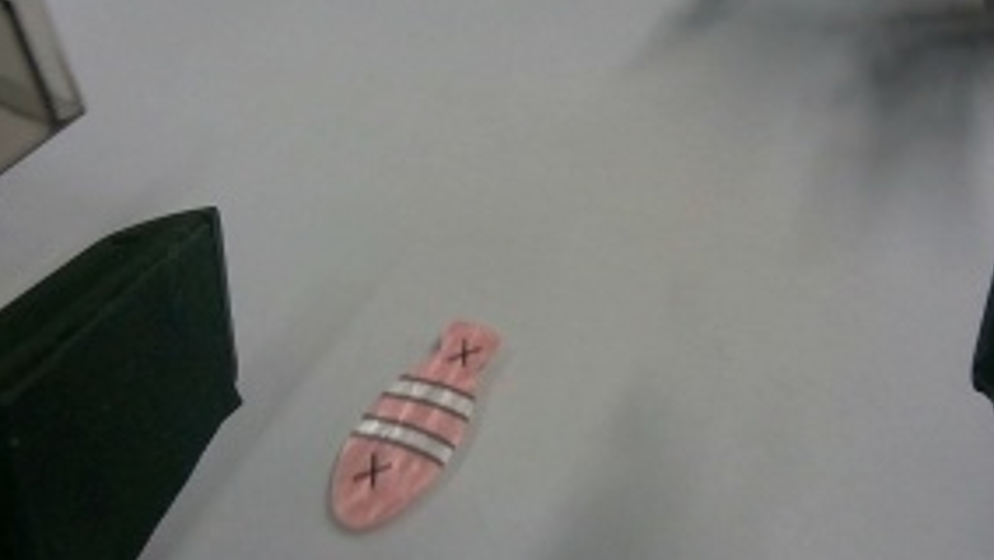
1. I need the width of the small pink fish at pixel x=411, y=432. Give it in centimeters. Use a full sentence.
The small pink fish at pixel x=411, y=432 measures 2.2 cm across.
